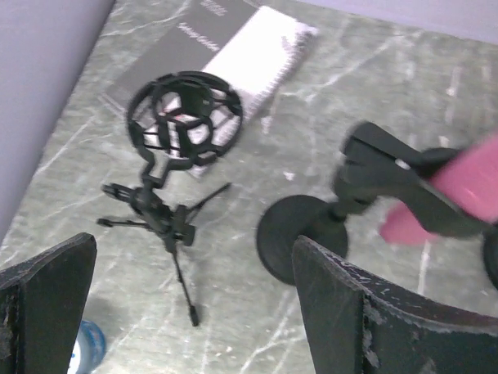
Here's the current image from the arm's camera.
Can you confirm the jaws are lined up with the pink microphone at (495,180) to within 5 centimetres?
=> No.
What distance separates the pink microphone at (495,180) from the camera, in centimetres?
=> 15.2 centimetres.
